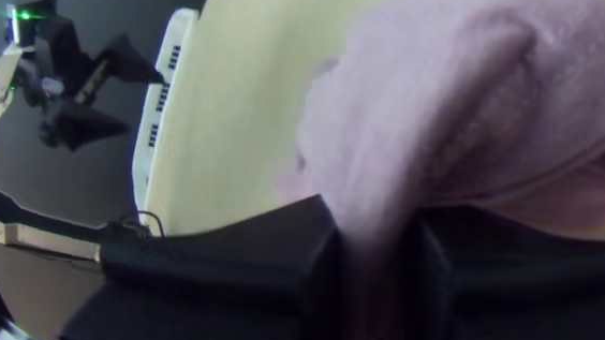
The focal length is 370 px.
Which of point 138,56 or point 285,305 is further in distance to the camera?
point 138,56

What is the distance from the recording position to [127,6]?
138.0cm

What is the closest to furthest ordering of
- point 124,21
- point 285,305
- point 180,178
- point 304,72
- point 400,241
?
point 285,305, point 400,241, point 304,72, point 180,178, point 124,21

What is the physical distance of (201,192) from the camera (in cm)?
56.6

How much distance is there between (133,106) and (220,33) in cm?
91.6

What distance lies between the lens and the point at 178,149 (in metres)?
0.706

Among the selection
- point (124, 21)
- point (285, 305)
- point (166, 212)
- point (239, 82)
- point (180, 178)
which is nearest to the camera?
point (285, 305)

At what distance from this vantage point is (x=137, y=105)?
135.7 centimetres

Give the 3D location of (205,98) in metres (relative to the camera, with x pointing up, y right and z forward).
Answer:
(0.114, -0.167, 0.604)

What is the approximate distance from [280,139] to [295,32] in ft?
0.392

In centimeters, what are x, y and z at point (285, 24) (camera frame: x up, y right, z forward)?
(16.8, -2.4, 40.9)

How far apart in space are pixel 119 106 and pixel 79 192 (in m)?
0.420

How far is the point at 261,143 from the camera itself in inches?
16.35

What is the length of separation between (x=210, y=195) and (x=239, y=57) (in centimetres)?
20.3

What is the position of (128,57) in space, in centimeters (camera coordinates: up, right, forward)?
(11.1, -19.8, 36.2)

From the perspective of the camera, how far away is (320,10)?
1.158 ft

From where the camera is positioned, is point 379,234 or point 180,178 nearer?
point 379,234

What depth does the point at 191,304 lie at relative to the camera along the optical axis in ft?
0.158

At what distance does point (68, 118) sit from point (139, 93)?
3.719ft

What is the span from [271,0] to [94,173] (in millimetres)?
1277

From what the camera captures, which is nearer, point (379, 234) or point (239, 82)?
point (379, 234)

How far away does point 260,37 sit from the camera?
0.463m

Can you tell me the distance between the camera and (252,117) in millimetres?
440
